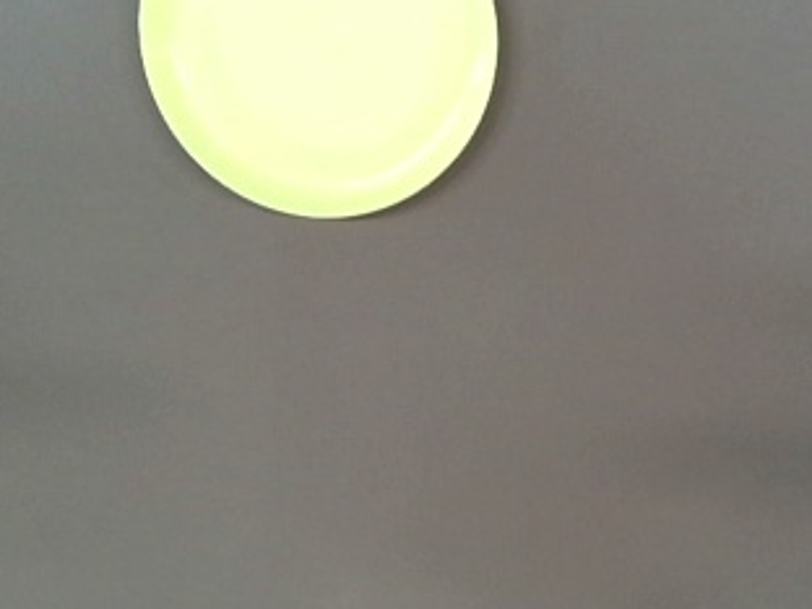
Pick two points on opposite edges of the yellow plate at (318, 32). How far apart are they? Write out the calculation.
Actual span ≈ 18.8 cm
Edge pixels: (139, 32), (498, 32)
Span in the image = 498 - 139 = 359 px
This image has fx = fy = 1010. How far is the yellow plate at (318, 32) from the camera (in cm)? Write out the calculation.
Distance from the camera = focal length × actual span / span in the image = 1010 × 18.8 / 359 = 52.9 cm
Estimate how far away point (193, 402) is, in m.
0.60
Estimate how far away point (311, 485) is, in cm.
61.9
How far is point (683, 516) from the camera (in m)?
0.63
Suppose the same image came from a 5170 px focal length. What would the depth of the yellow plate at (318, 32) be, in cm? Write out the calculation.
Distance from the camera = focal length × actual span / span in the image = 5170 × 18.8 / 359 = 270.7 cm
